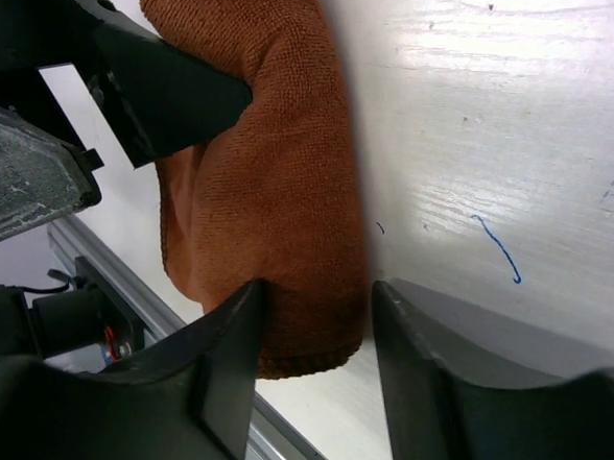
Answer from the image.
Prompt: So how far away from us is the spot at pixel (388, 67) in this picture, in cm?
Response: 13.9cm

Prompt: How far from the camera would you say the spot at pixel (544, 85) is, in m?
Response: 0.103m

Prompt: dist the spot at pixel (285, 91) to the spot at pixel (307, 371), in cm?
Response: 10.3cm

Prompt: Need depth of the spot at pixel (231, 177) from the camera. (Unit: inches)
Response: 6.0in

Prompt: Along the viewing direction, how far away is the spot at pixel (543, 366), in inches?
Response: 4.5in

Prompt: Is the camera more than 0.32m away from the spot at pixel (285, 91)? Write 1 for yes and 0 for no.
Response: 0

